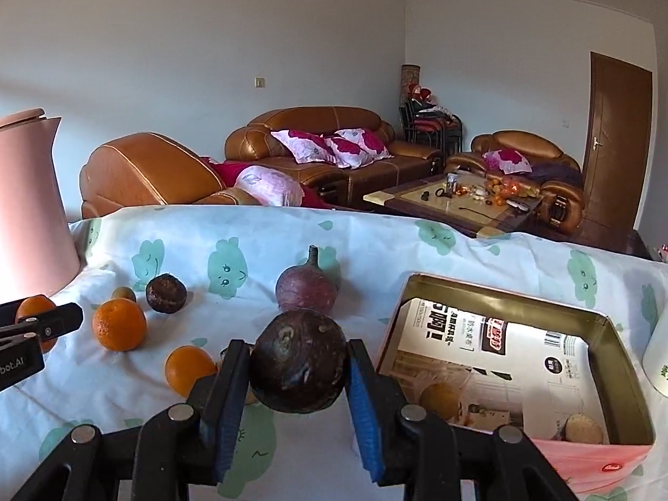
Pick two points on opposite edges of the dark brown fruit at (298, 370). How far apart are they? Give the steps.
Real size: about 3.6 cm
Edge pixels: (298, 309), (298, 412)
Apparent size = 412 - 309 = 103 px
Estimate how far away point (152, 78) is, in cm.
197.3
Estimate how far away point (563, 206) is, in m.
2.32
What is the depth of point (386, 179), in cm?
259.7
